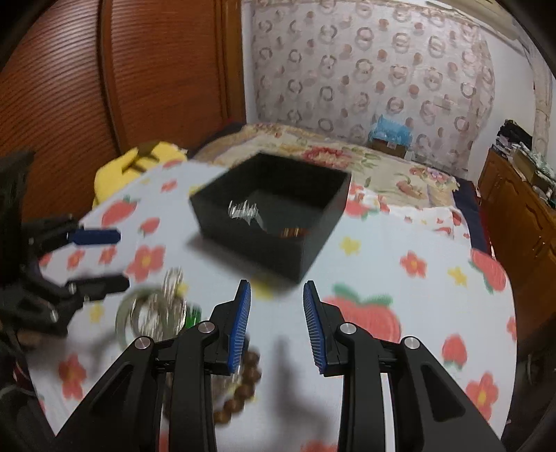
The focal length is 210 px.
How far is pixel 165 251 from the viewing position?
0.23m

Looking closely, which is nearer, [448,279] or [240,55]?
[448,279]

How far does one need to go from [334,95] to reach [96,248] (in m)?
2.05

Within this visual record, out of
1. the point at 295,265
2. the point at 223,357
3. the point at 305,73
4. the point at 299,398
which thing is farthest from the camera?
the point at 305,73

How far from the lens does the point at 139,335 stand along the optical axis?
0.492 ft

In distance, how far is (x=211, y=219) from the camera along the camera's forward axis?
0.20 m

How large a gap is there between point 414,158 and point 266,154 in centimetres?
192.5

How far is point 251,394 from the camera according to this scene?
11.6 cm

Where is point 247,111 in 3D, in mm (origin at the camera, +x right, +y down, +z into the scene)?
(-325, -1353, 2063)

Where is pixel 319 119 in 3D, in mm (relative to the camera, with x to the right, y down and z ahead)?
(414, -1113, 1838)

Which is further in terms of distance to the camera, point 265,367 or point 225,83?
point 225,83

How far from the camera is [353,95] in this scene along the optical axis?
1.53 m

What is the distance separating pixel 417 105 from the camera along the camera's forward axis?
1290 mm

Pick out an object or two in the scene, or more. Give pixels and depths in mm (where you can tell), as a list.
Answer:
- wooden door (121, 76)
- silver hairpiece (243, 210)
- floral cover (365, 163): 1014 mm
- red bracelet (292, 232)

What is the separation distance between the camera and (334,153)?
109.2cm

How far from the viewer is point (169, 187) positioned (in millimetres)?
334

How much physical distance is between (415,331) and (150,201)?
1.290 feet

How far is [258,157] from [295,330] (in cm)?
21.7
